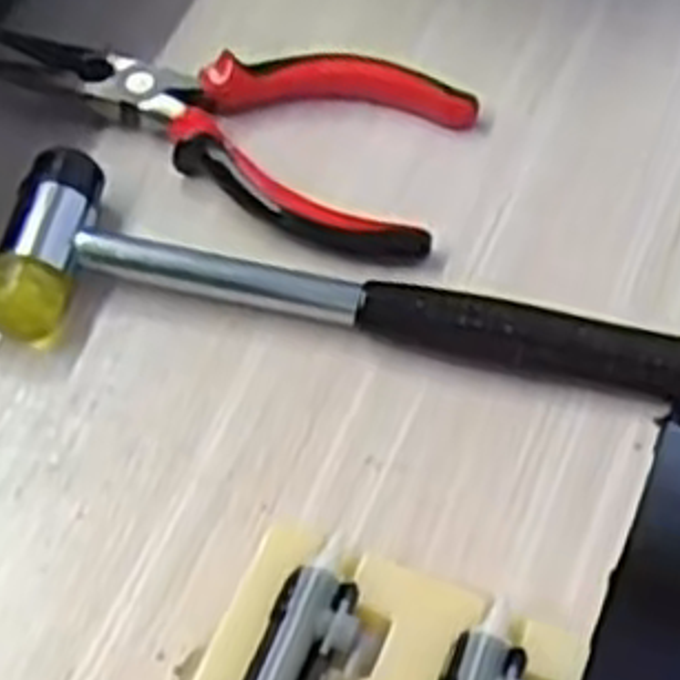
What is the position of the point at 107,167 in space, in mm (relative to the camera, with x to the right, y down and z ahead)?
(-73, -54, 449)

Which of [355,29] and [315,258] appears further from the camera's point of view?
[355,29]

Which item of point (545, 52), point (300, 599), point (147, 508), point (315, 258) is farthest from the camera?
point (545, 52)

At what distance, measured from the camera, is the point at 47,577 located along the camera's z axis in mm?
378

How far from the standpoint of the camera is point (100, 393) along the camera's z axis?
40.9 centimetres

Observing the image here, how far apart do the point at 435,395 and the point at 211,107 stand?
0.121 meters

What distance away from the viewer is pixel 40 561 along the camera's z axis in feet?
1.251

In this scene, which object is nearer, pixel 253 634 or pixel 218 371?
pixel 253 634

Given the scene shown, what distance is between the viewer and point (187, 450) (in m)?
0.399

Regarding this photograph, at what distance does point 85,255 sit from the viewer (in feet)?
1.372

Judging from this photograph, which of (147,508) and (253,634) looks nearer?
(253,634)

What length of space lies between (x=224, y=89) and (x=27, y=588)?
17.2cm

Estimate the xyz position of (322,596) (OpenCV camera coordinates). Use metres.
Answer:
(-0.004, 0.064, 0.348)

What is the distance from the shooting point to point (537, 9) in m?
0.484

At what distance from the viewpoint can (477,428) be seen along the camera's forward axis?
40.8 centimetres

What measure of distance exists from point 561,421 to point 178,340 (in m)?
0.115

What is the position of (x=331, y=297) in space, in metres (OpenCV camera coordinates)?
(-0.003, -0.012, 0.415)

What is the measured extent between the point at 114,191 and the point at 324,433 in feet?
0.357

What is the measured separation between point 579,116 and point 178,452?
6.98 inches

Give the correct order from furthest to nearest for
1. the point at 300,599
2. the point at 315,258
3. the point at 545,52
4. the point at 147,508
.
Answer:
the point at 545,52 → the point at 315,258 → the point at 147,508 → the point at 300,599

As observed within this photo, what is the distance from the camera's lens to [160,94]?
45.1 cm

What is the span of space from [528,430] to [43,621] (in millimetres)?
147

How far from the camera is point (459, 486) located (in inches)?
15.67
